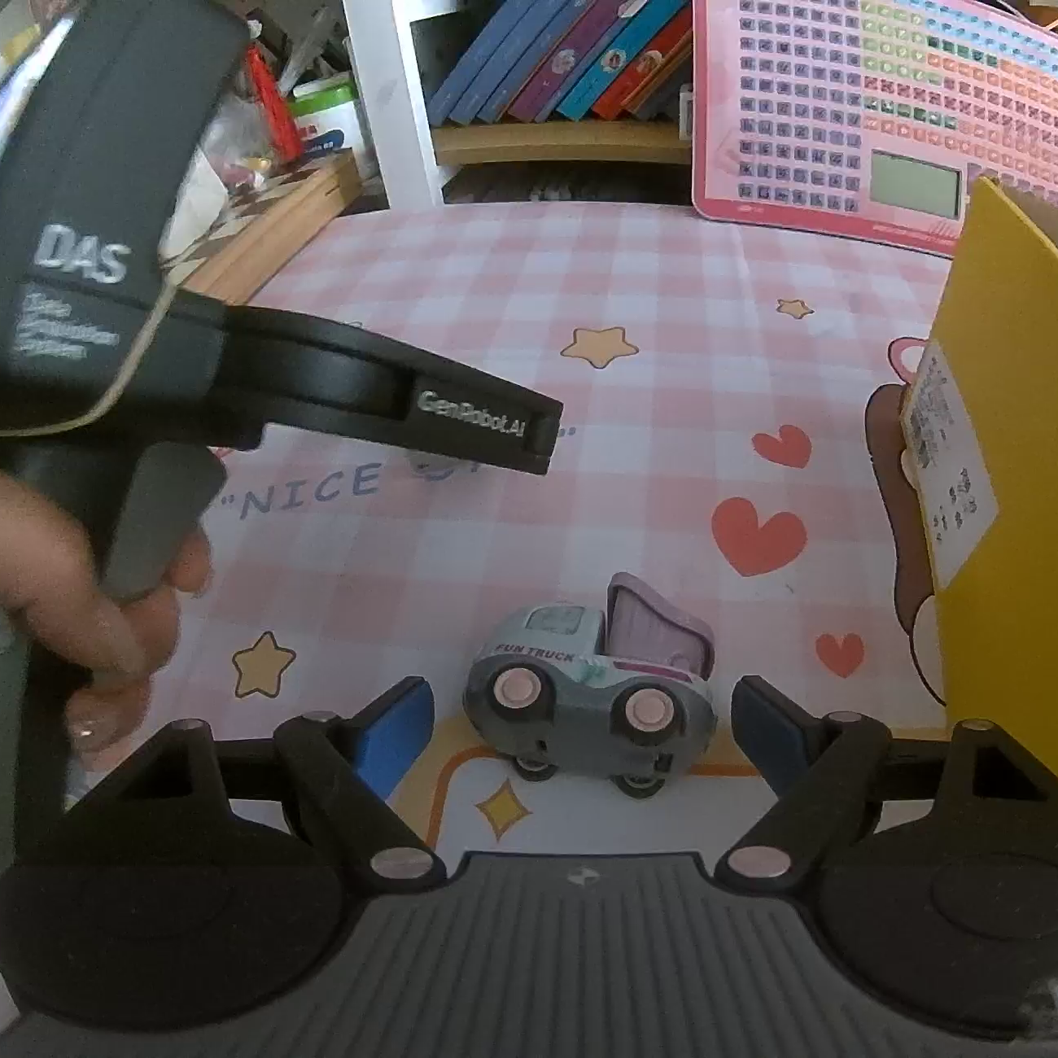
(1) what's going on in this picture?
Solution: a small toy vehicle sits on a pink checked tablecloth between gripper jaws, with a hand holding another black gripper on the left and a yellow box on the right.
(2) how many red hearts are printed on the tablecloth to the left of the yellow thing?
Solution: there are three red hearts there.
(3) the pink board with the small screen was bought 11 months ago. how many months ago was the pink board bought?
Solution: 11 months ago
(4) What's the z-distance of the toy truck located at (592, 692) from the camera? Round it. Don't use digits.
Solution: thirteen centimetres
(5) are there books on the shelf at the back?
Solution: yes, there are
